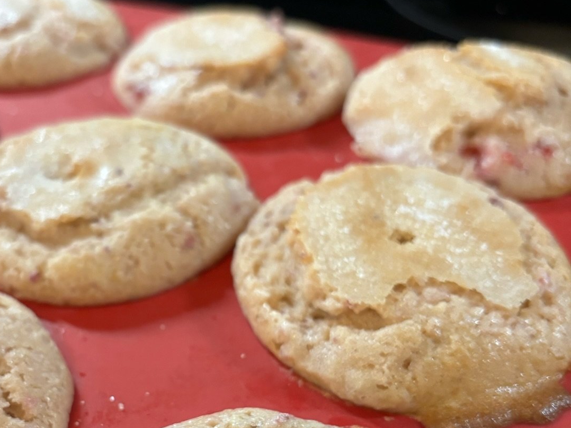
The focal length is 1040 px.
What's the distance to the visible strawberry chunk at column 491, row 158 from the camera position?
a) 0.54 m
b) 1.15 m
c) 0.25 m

c)

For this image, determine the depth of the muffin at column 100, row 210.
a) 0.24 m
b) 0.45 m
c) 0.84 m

a)

